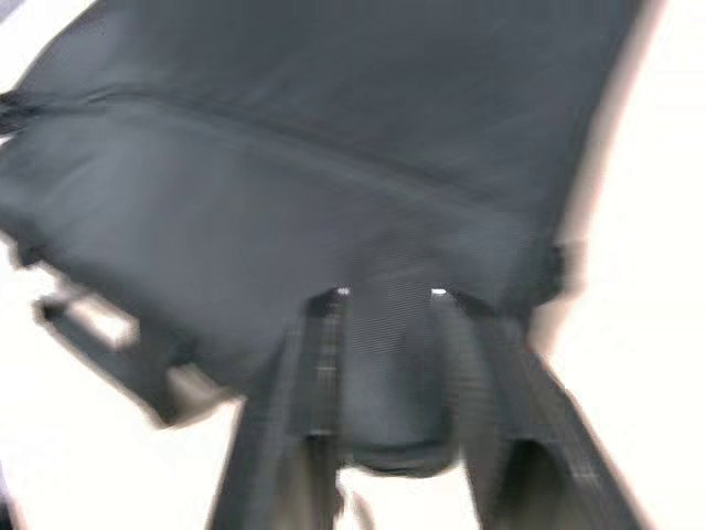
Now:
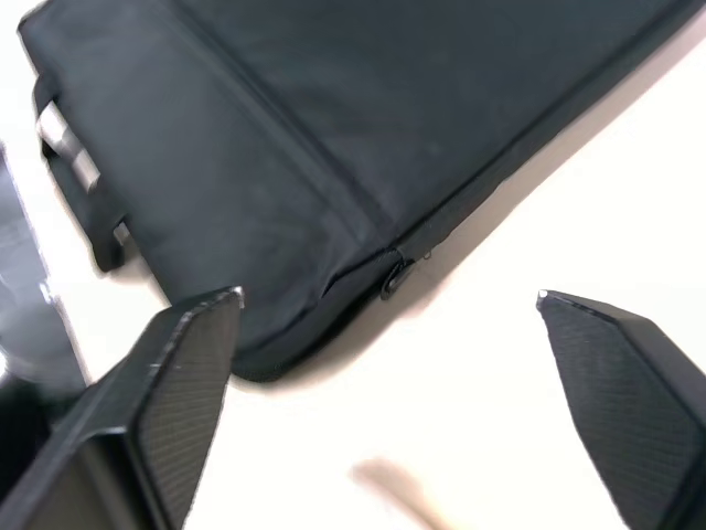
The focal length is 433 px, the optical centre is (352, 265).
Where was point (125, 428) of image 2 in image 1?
on the gripper
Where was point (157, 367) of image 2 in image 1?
on the gripper
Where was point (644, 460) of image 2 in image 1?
on the gripper
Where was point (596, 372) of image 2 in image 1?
on the gripper
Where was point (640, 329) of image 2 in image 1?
on the gripper
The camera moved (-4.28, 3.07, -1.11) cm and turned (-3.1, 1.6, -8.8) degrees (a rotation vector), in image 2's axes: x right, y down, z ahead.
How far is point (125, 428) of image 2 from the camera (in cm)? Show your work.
Same point in image 1: it moves with the camera, so can't triangulate
Estimated depth ≈ 5.5 cm
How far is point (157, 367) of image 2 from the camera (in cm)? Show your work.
Same point in image 1: it moves with the camera, so can't triangulate
Estimated depth ≈ 6.3 cm
